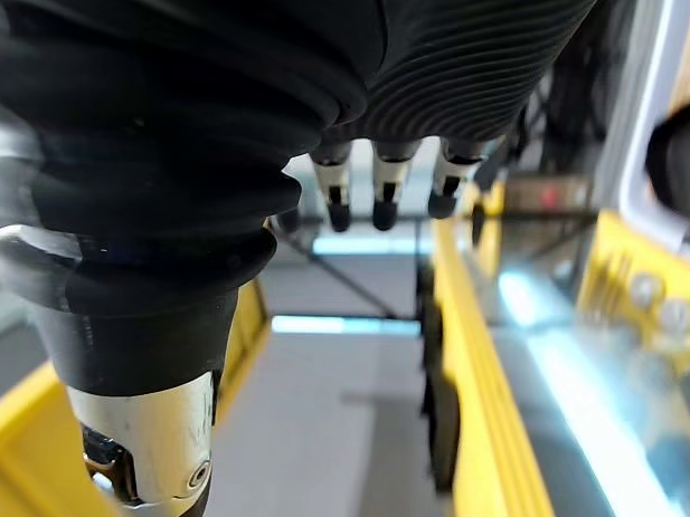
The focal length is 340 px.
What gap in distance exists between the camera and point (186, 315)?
62 millimetres

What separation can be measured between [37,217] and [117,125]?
0.057 ft

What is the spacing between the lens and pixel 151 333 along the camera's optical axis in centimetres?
6.0

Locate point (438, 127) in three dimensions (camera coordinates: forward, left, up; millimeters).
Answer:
(107, -29, 40)

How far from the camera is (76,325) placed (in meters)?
0.055

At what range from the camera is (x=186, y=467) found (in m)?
0.080

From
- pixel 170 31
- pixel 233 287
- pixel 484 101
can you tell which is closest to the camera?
pixel 170 31

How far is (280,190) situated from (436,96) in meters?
0.052

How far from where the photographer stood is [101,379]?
0.201 feet

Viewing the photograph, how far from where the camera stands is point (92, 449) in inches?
2.74

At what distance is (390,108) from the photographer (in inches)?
3.79

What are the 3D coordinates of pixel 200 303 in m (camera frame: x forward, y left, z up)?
(0.062, 0.027, -0.008)

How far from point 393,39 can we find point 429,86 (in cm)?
2.4

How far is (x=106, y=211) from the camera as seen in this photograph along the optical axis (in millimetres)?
47

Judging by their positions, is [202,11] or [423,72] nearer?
[202,11]

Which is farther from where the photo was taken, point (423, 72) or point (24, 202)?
point (423, 72)

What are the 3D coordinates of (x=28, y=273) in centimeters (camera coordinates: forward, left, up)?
(5.0, 4.8, -0.2)

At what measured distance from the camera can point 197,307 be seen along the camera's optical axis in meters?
0.062

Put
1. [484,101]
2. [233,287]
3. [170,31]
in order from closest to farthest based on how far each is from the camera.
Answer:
[170,31], [233,287], [484,101]

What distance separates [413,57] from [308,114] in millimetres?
26

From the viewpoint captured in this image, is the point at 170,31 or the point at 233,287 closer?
the point at 170,31

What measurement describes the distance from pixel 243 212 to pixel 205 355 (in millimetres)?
33
